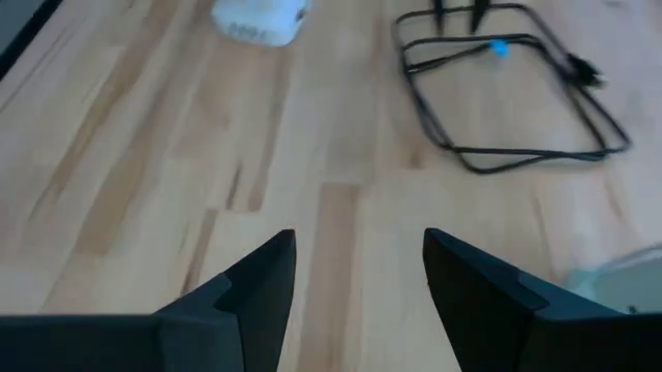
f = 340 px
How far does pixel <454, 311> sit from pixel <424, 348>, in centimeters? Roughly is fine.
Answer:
16
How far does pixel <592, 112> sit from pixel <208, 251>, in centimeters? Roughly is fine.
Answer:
37
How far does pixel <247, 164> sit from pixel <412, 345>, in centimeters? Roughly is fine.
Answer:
18
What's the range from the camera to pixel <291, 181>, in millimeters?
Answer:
275
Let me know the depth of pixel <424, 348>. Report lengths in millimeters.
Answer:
219
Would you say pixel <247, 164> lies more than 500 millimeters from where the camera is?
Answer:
No
